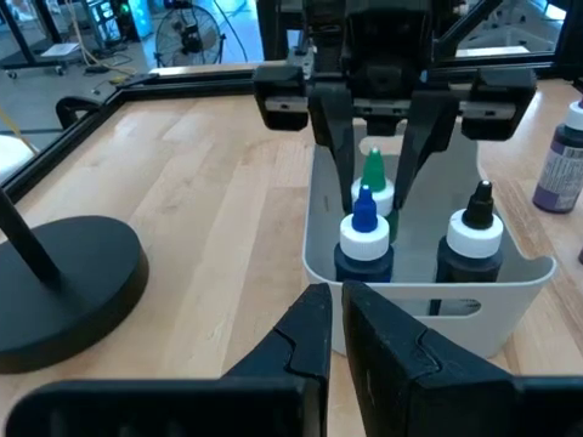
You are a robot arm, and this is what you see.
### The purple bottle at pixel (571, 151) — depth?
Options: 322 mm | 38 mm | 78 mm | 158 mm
322 mm

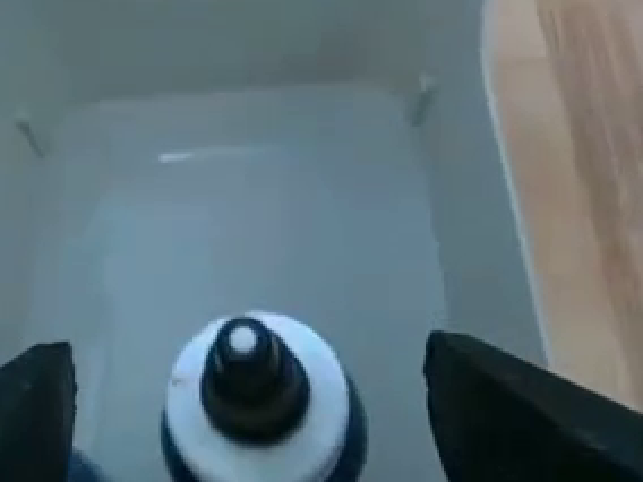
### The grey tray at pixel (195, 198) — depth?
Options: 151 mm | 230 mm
230 mm

